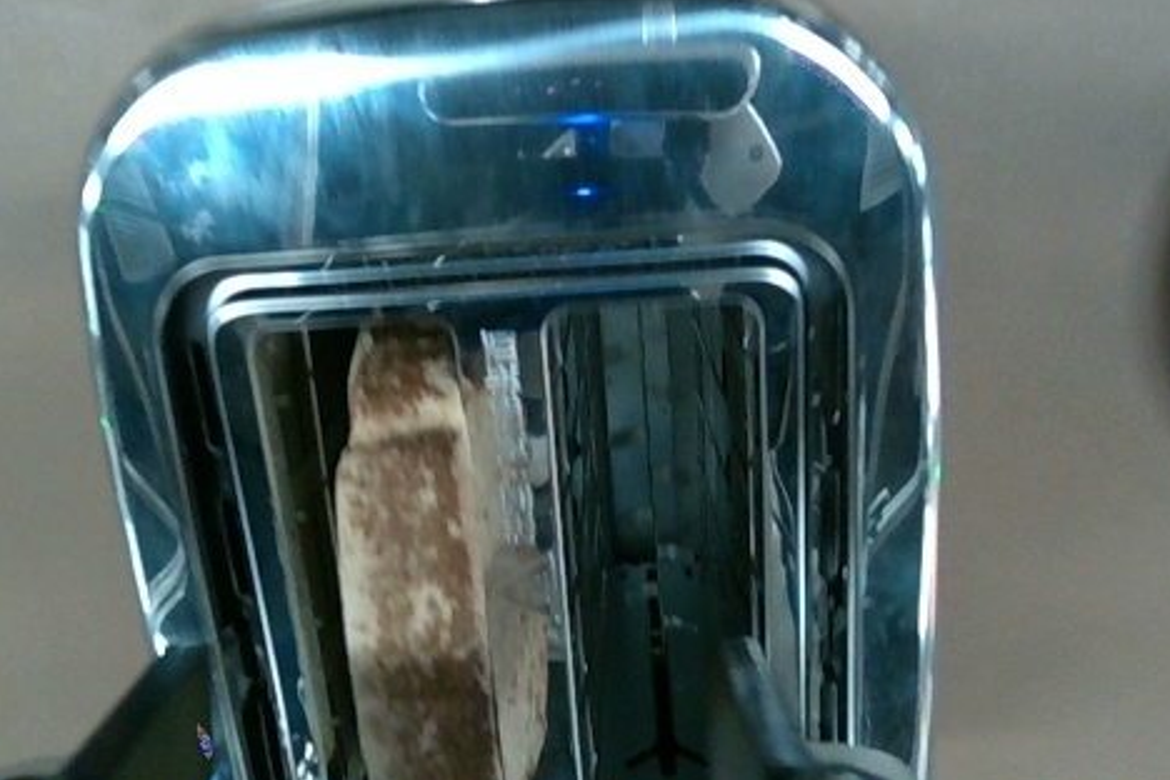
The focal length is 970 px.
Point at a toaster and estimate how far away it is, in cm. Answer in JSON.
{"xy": [626, 171], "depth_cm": 15.5}
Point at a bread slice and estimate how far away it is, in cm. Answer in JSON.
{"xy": [453, 721], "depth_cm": 13.7}
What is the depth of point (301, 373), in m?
0.177
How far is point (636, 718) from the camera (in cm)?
21.8
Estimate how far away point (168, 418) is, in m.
0.175
